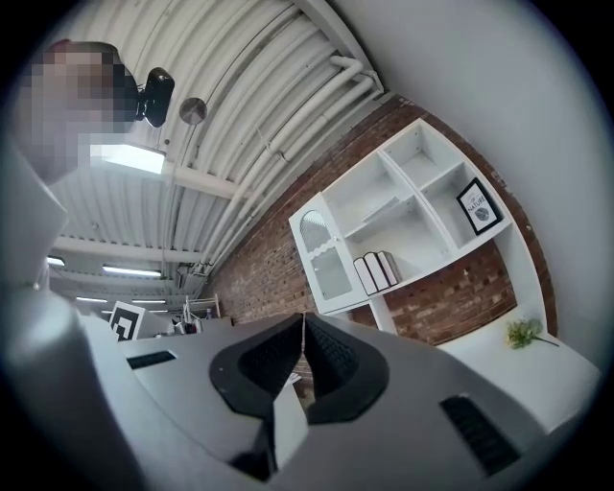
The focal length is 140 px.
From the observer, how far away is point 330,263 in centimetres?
76.3

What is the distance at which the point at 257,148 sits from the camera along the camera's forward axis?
133.9cm

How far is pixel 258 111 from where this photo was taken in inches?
40.32

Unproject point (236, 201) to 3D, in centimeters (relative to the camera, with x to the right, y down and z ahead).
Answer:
(-76.1, -45.1, 144.3)

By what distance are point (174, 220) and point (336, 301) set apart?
2.493 m

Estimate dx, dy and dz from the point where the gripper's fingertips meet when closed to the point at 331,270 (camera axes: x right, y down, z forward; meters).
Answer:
(0.136, 0.092, 0.648)

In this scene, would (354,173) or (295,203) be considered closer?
(354,173)

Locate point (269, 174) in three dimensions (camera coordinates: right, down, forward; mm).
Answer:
(-368, -675, 1305)

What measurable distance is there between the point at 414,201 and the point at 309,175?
1.062 metres

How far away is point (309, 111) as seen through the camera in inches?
33.94

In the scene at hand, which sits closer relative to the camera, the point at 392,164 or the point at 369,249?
the point at 392,164

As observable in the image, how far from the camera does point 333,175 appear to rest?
46.90 inches

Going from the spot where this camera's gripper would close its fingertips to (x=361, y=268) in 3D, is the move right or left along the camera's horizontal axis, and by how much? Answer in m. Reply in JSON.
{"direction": "right", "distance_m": 0.250}

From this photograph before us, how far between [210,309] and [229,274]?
1.212 m

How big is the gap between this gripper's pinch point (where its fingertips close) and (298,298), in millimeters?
1281

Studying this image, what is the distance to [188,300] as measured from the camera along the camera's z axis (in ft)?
7.222

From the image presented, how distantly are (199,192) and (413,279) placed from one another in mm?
2255

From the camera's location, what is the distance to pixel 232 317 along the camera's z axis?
222.2 cm

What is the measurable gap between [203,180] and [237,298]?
1.769 m

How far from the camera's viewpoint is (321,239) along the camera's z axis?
81.2 cm

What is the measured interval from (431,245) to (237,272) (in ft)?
7.917

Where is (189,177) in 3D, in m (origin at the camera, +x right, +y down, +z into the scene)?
(-1.210, -0.678, 1.177)

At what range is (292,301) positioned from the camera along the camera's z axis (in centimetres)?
135.4

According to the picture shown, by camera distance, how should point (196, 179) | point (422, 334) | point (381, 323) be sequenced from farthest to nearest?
1. point (196, 179)
2. point (422, 334)
3. point (381, 323)

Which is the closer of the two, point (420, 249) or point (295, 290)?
point (420, 249)

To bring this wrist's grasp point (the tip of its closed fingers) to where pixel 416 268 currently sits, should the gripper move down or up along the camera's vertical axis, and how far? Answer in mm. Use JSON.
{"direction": "down", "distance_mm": 82}

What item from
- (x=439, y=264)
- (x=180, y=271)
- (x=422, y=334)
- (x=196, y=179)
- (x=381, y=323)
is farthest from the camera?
(x=180, y=271)
